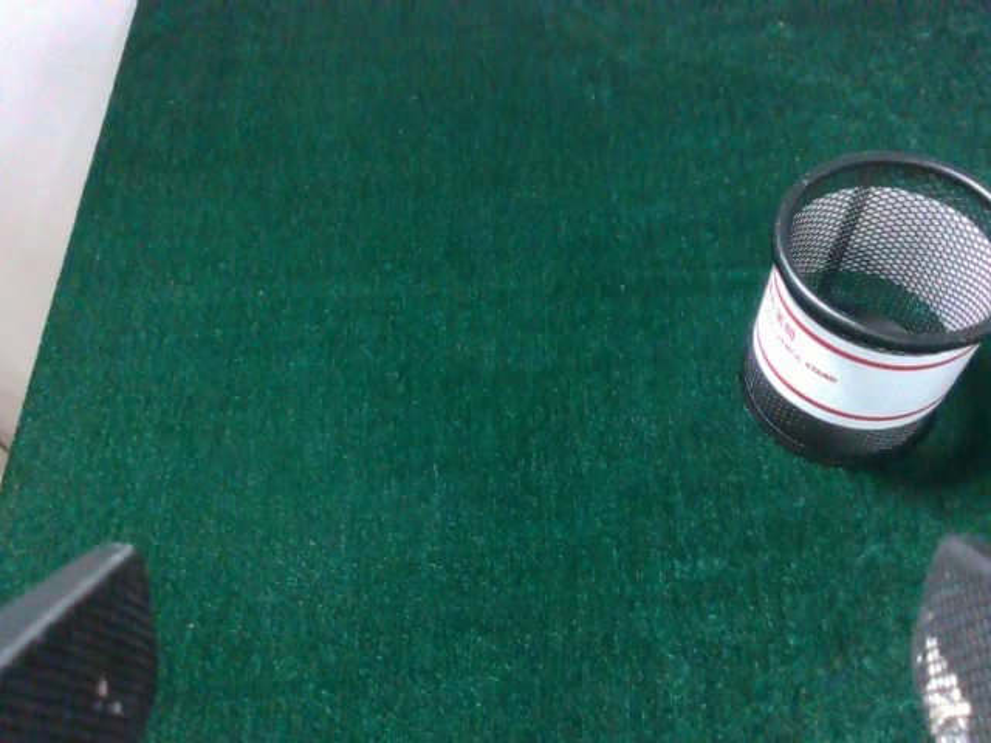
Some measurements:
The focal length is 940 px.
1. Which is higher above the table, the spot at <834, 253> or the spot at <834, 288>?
the spot at <834, 253>
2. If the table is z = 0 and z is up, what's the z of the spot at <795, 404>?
approximately 0.029 metres
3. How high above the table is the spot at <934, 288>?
approximately 0.042 metres
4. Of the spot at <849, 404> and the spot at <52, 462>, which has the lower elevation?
the spot at <52, 462>
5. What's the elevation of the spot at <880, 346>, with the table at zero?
approximately 0.089 metres
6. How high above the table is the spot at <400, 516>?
approximately 0.000 metres
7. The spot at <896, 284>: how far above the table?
approximately 0.031 metres
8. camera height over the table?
approximately 0.365 metres
